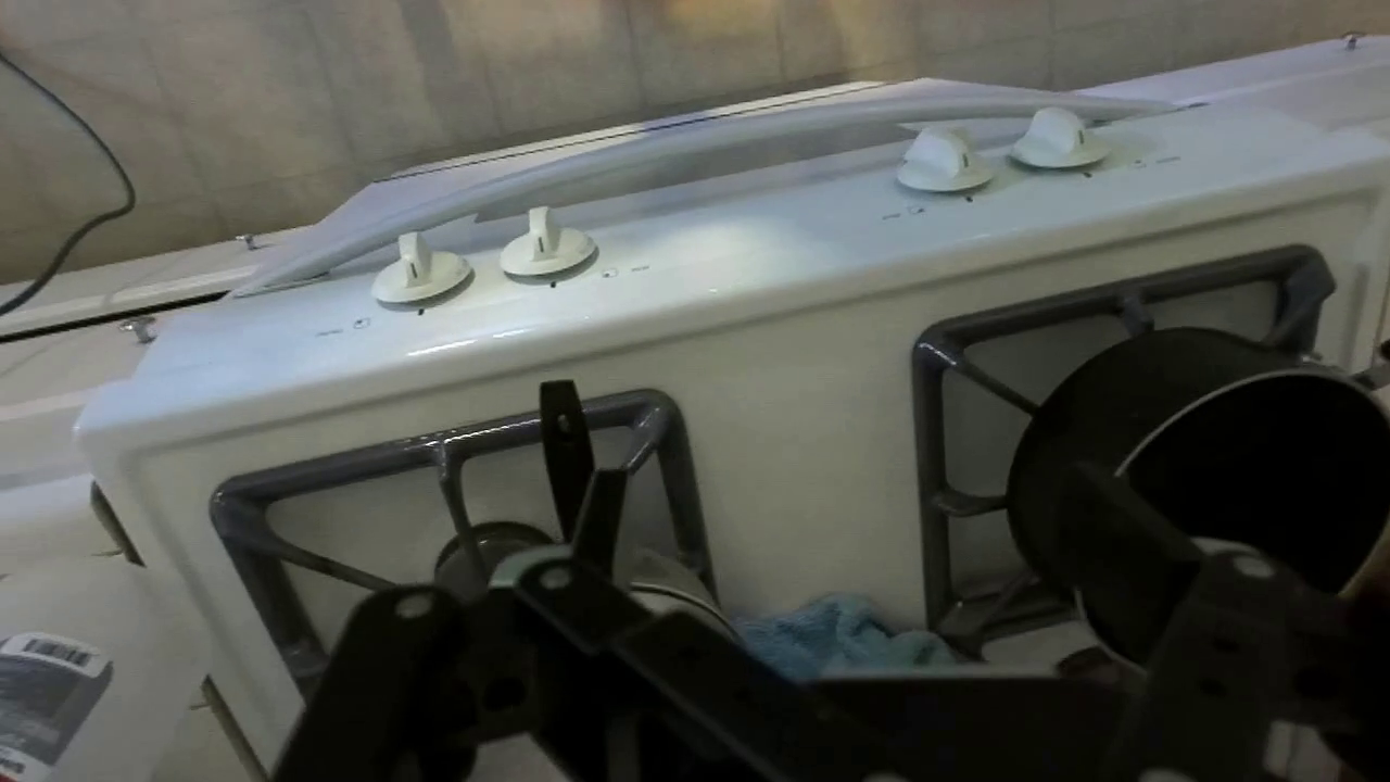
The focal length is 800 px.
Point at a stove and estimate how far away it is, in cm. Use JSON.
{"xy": [798, 311], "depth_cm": 45.0}
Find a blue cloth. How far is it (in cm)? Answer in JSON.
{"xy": [828, 639], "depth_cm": 52.4}
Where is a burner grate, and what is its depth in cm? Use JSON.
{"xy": [982, 617], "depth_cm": 55.6}
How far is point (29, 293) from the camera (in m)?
0.860
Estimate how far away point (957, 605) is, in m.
0.556
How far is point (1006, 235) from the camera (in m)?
0.437
